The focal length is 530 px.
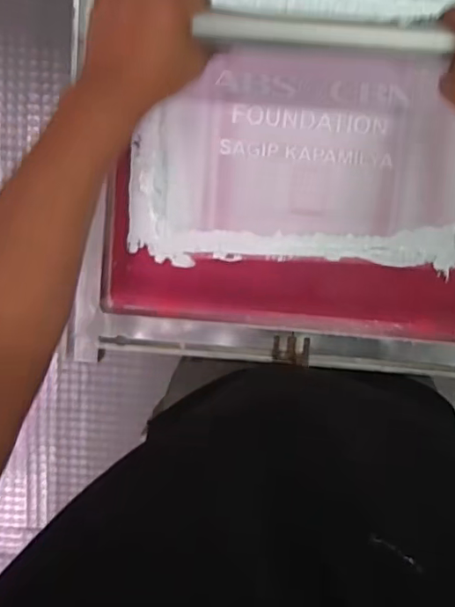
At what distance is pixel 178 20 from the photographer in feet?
1.24

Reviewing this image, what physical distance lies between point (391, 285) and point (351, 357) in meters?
0.09

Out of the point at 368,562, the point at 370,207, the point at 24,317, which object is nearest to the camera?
the point at 24,317

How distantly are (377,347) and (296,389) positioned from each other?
9.7 cm

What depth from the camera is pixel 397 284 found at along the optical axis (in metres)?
0.57

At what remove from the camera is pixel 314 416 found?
1.740 feet

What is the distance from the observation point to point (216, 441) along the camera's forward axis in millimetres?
530

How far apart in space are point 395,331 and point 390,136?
0.693 feet

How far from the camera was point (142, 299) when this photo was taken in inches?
23.35

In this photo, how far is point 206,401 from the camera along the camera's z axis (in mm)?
543

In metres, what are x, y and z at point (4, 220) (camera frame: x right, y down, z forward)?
(-0.140, -0.056, 0.351)

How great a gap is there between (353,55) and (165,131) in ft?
0.68

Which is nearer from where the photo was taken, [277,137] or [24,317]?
[24,317]

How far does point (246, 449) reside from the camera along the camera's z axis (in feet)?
1.74

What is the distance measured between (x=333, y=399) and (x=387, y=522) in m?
0.11

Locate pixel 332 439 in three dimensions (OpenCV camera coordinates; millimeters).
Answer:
(103, 126, 522)

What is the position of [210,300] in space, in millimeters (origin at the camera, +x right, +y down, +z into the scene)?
(-15, -7, 587)

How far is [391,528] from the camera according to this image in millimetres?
483

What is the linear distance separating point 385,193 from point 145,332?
286 mm

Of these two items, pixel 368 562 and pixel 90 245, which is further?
pixel 90 245

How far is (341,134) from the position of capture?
520 millimetres

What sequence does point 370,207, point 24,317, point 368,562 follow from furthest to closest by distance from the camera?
1. point 370,207
2. point 368,562
3. point 24,317
